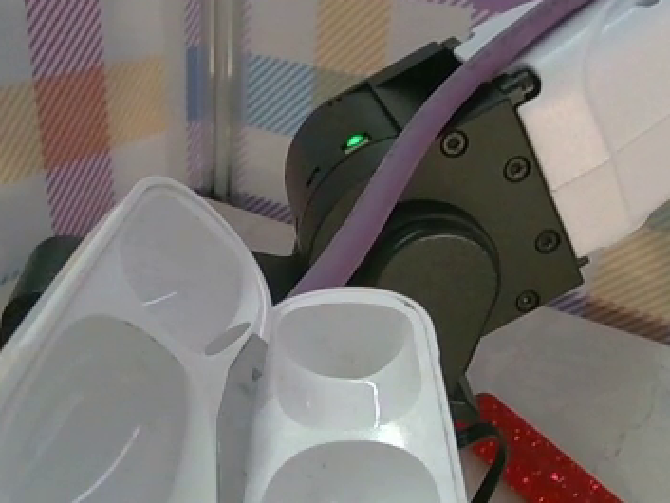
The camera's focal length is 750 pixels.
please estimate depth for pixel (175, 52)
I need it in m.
0.849 metres
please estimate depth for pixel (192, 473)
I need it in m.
0.063 metres
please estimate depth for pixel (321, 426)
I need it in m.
0.073 metres
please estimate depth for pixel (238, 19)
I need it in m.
0.874 metres
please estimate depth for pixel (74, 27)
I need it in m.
0.715 metres
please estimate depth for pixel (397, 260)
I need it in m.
0.166 metres
